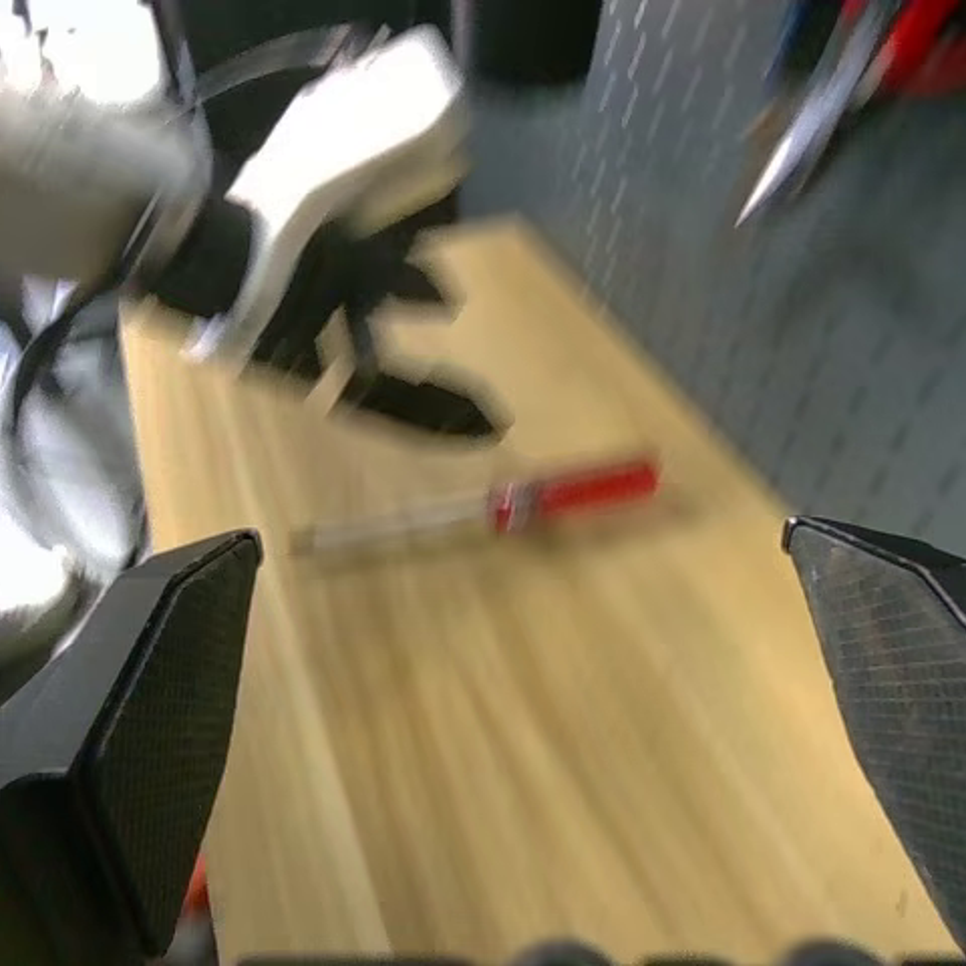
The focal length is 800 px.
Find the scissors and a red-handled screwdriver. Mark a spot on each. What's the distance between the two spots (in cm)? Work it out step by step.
Scissors: at (908, 49), depth ≈ 23.7 cm
Red-handled screwdriver: at (520, 504), depth ≈ 37.4 cm
Difference across the image ≈ 17.6 cm
Depth difference = 37.4 - 23.7 = 13.7 cm
Straight-line distance = √(difference across the image² + depth difference²) = √(17.6² + 13.7²) = 22.3 cm
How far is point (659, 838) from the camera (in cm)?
27.1
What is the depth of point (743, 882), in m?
0.26
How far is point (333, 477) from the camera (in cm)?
40.4
